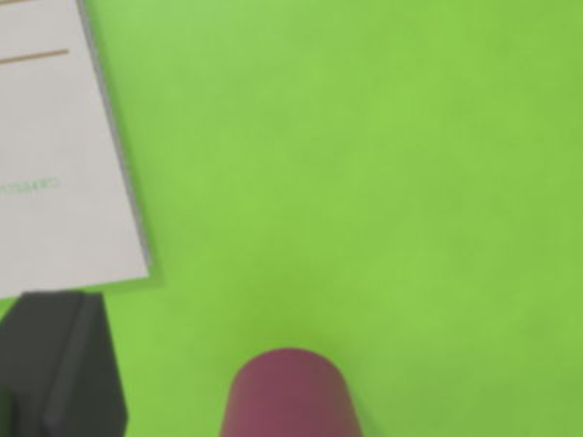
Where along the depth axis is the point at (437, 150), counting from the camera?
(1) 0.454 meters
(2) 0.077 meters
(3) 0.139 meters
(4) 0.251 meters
4

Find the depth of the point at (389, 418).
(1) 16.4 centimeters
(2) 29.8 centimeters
2

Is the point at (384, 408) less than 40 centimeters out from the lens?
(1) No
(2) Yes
2

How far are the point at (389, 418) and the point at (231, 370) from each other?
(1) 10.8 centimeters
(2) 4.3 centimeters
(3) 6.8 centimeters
3

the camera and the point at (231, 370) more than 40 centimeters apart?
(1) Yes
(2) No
2

